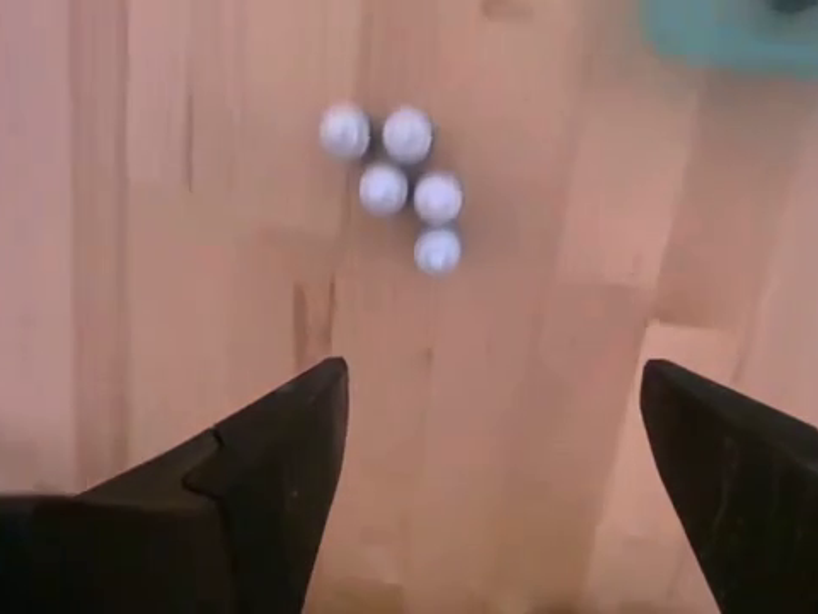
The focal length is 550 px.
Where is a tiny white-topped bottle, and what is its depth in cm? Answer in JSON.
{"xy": [345, 125], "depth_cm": 18.7}
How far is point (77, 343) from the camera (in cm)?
25.0
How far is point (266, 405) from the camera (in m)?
0.085
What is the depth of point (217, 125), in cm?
22.6
